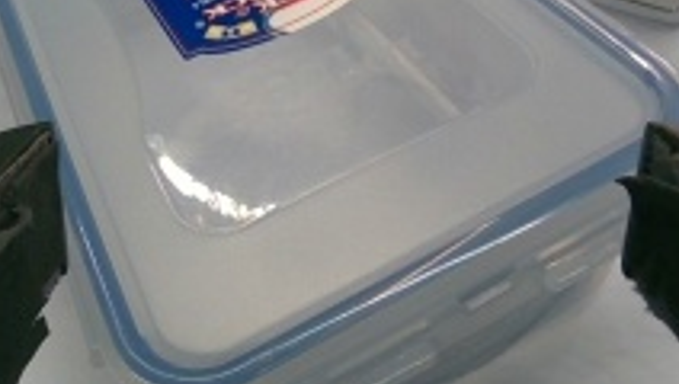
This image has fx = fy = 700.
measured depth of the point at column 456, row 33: 160 mm
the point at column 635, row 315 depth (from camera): 189 mm
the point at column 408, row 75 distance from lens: 154 mm
